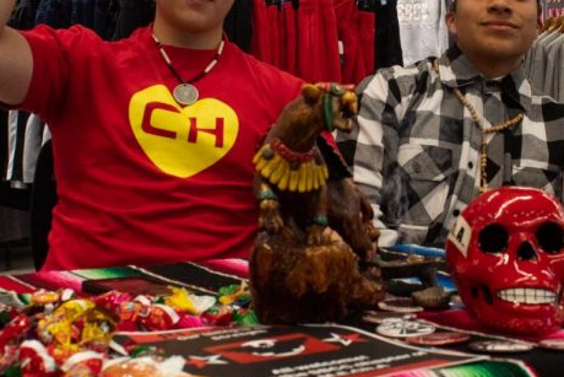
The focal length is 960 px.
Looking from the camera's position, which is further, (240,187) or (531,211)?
(240,187)

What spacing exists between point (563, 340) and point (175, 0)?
105 cm

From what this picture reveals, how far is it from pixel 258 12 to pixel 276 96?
8.30 feet

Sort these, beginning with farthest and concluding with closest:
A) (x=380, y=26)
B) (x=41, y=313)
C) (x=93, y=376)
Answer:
(x=380, y=26) > (x=41, y=313) > (x=93, y=376)

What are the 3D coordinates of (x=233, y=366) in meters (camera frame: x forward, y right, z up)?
(0.79, -0.04, -0.14)

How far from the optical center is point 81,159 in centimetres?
170

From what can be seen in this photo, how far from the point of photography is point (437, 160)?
74.4 inches

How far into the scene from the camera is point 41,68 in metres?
1.67

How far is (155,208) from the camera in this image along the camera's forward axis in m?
1.63

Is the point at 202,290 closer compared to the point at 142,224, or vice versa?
the point at 202,290

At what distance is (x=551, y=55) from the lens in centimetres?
401

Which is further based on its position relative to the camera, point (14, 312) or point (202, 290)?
point (202, 290)

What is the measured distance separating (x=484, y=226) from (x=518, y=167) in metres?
0.91

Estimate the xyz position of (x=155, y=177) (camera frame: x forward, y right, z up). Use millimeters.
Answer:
(1652, -215, 20)

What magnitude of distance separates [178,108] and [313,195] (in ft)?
2.46

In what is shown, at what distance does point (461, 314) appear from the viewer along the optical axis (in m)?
1.02

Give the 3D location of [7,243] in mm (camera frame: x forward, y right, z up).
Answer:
(5526, -1528, -305)

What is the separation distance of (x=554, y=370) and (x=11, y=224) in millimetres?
5049

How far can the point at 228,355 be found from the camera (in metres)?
0.83

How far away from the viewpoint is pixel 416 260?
1198mm

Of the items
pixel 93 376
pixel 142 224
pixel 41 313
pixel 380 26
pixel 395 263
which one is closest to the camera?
pixel 93 376

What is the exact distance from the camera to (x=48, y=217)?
2126 millimetres

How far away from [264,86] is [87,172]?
36 cm
